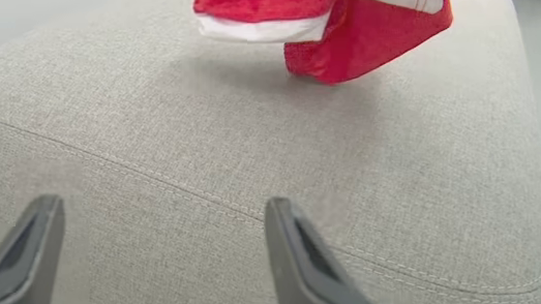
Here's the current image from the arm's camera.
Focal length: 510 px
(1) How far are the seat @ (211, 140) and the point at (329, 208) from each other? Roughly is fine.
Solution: approximately 96 millimeters
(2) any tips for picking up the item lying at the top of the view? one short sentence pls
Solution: It looks like soft cloth, so pinch a fold of it gently and lift slowly.
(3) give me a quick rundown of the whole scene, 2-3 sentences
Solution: The camera looks over a light grey fabric surface, like a cushion or sofa seat, with a stitched seam running across it. A red and white cloth item sits at the top, partly out of frame. Two dark grey gripper fingers show at the bottom edge.
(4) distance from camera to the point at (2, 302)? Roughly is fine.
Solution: approximately 68 millimeters
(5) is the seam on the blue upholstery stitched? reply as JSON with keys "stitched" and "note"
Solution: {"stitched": true, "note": "the upholstery is light grey, not blue"}
